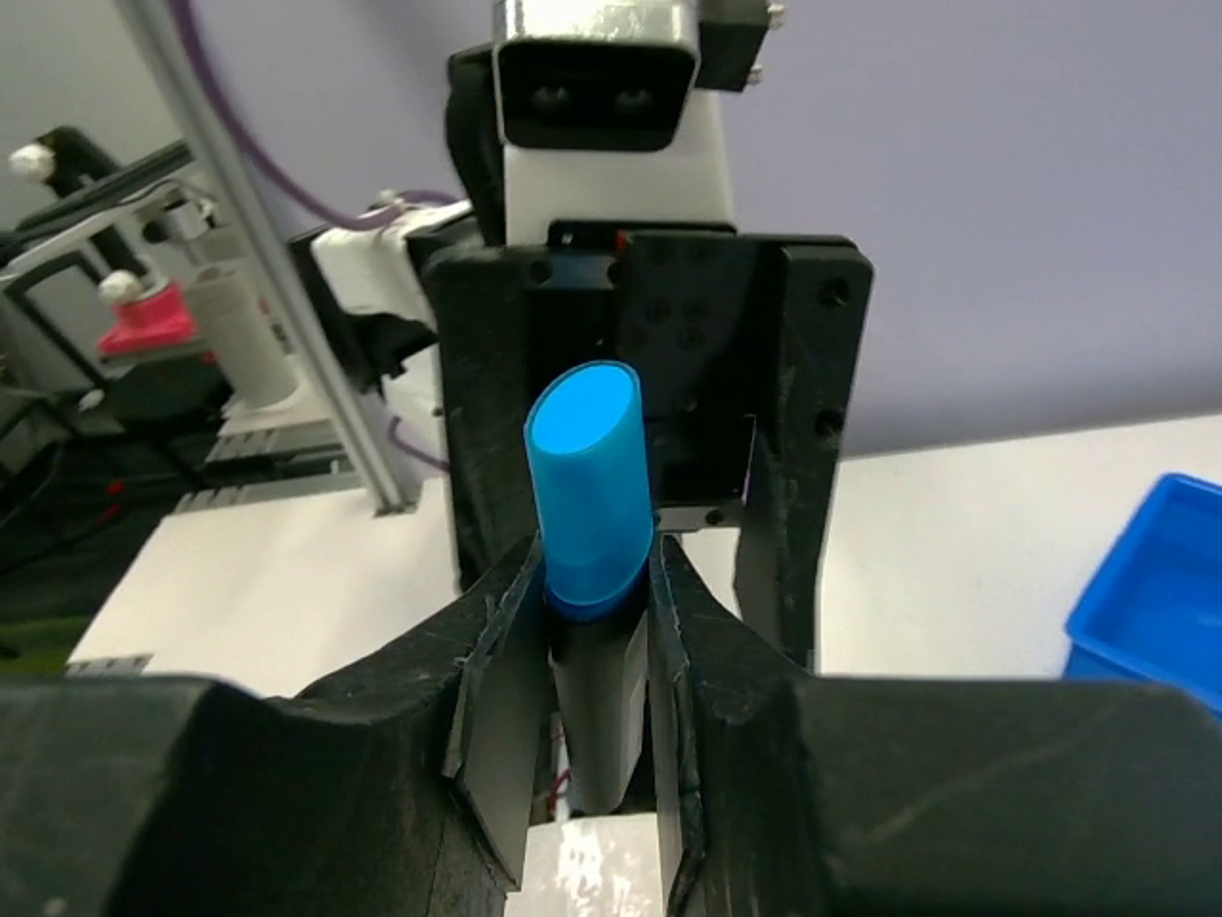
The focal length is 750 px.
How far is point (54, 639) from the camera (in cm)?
199.3
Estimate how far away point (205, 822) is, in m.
0.037
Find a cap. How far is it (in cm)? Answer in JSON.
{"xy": [583, 425], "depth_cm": 10.8}
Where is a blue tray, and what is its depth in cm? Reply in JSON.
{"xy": [1142, 621], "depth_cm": 56.7}
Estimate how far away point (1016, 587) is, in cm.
61.7
